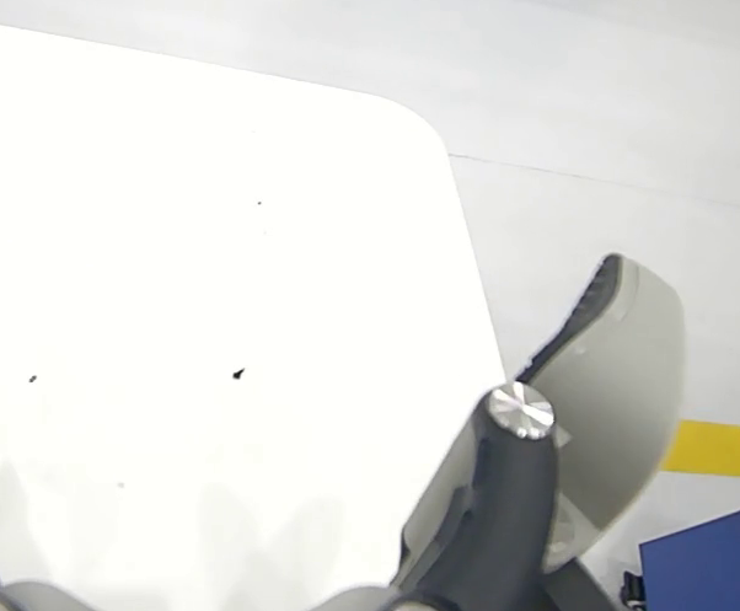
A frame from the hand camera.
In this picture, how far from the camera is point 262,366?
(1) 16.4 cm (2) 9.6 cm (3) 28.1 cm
(3)
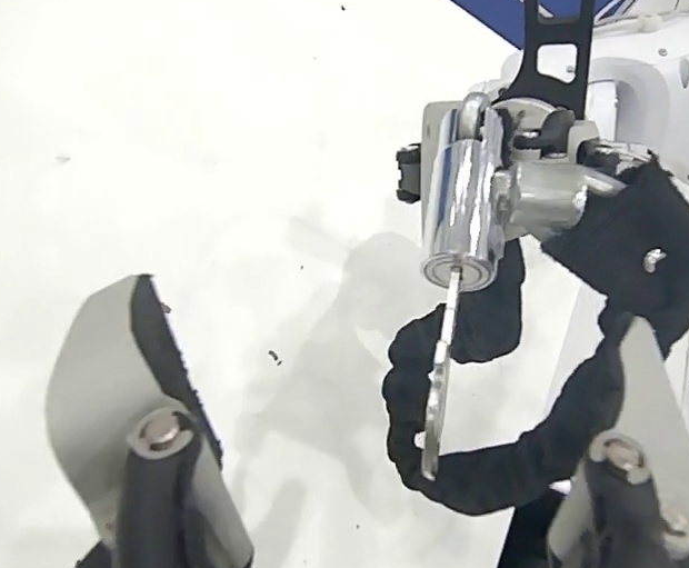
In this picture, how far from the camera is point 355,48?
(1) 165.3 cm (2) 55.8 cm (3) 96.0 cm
(2)
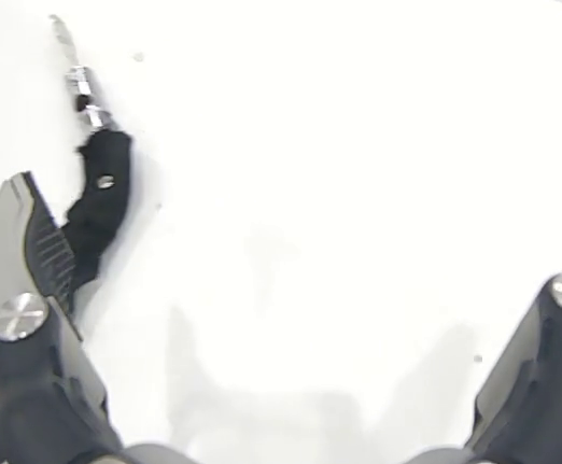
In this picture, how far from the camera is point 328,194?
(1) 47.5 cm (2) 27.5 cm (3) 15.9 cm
(2)
